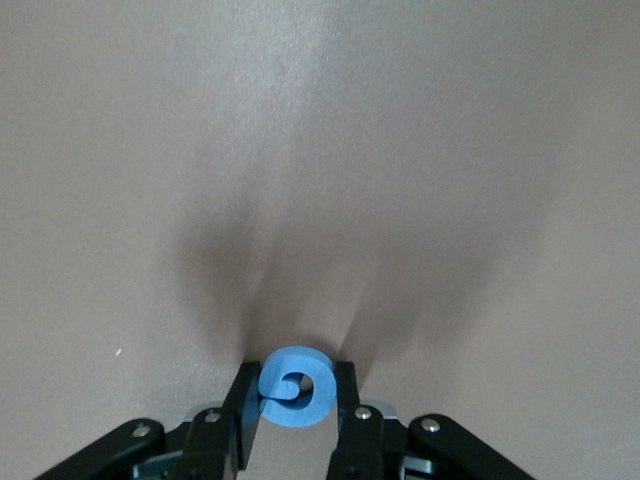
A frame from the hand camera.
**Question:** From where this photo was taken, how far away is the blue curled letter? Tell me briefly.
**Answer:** 14.5 cm, roughly.

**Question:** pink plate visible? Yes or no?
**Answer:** no

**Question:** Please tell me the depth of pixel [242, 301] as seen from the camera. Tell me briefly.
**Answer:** Looks like 15.2 cm.

